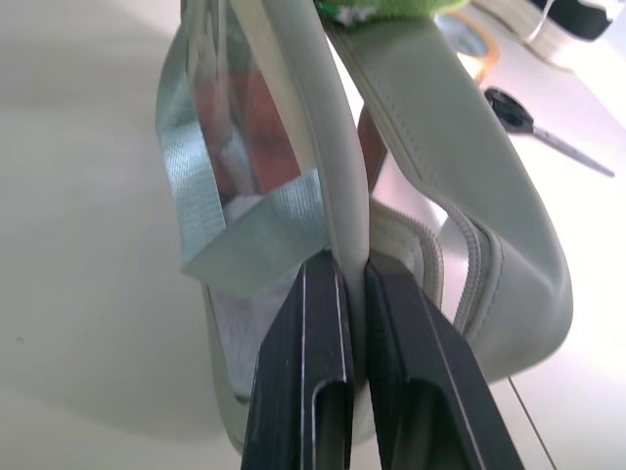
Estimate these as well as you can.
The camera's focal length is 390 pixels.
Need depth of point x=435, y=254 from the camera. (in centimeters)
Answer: Somewhere near 9.7 centimeters.
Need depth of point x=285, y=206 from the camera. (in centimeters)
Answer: Somewhere near 10.2 centimeters.
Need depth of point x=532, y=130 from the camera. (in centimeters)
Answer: Somewhere near 42.7 centimeters.
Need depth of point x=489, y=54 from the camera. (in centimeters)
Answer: Somewhere near 41.3 centimeters.
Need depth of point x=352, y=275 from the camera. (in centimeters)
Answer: Somewhere near 8.0 centimeters.
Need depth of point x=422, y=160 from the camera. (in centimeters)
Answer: Somewhere near 12.6 centimeters.
